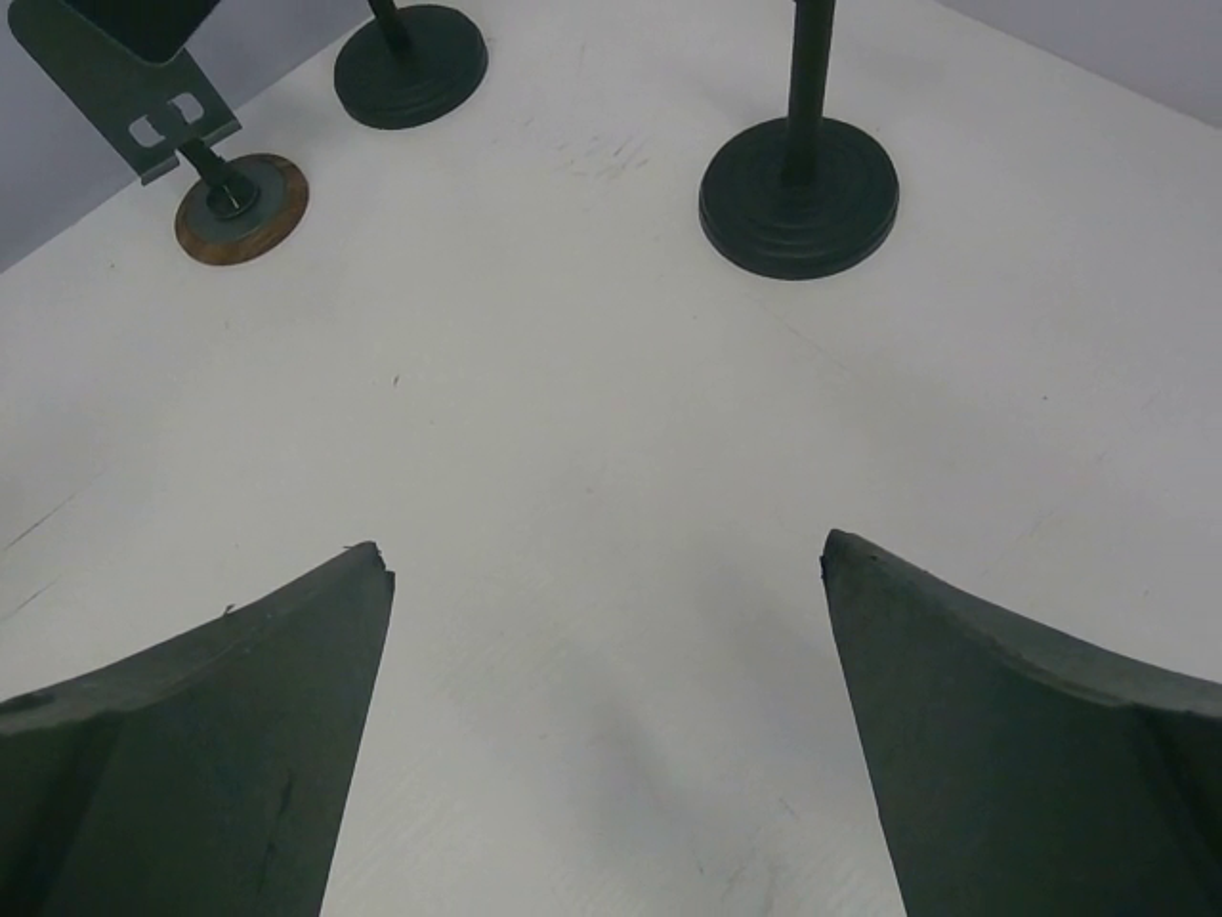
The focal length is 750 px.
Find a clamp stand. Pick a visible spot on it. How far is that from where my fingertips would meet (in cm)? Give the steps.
Where the fingertips would meet: at (606, 556), depth ≈ 14.9 cm
Clamp stand: at (799, 195), depth ≈ 41.6 cm
Forward = object depth − fingertip depth = 41.6 − 14.9 = 26.7 cm
Right of the fingertips ≈ 10.6 cm
Down from the fingertips ≈ -17.0 cm
Straight-line distance = √(forward² + right² + down²) = √(26.7² + 10.6² + (-17.0)²) = 33.4 cm
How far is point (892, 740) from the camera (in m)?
0.115
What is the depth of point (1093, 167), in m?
0.417
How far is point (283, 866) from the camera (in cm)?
10.1
